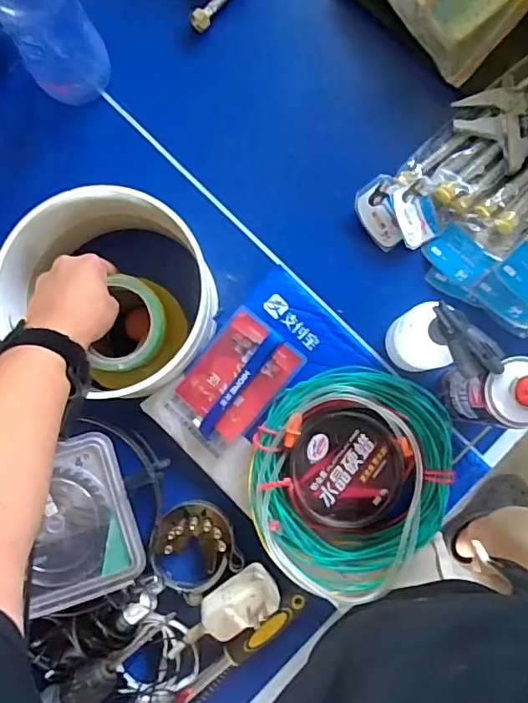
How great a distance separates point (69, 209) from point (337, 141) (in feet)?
1.073

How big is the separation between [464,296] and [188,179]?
1.200 ft

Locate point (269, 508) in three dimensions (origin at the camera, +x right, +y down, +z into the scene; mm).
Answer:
(6, 164, 550)

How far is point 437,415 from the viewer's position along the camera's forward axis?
57.1cm

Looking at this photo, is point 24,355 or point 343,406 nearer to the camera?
point 24,355

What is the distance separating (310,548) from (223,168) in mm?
461

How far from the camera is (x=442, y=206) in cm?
62.7

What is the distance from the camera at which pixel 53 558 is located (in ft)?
1.654

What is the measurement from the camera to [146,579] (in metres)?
0.572

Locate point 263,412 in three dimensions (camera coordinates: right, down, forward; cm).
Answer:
(0.0, 6.8, 58.4)

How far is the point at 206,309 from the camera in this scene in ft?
1.994

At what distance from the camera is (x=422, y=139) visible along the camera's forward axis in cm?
62.3

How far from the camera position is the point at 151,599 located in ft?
1.774

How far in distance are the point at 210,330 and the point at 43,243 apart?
19.7cm

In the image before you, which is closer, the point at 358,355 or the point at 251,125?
the point at 358,355

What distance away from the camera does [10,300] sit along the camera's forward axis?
53.1 cm

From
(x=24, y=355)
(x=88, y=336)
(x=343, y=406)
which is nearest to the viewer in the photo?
(x=24, y=355)

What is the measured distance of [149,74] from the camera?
26.05 inches

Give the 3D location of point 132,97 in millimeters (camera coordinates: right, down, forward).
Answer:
(-164, -318, 658)

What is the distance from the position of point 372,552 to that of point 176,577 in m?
0.223

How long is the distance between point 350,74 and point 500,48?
0.181 m

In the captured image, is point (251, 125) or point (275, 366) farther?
point (251, 125)

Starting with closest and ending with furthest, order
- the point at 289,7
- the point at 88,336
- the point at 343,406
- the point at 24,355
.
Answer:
the point at 24,355 < the point at 88,336 < the point at 343,406 < the point at 289,7
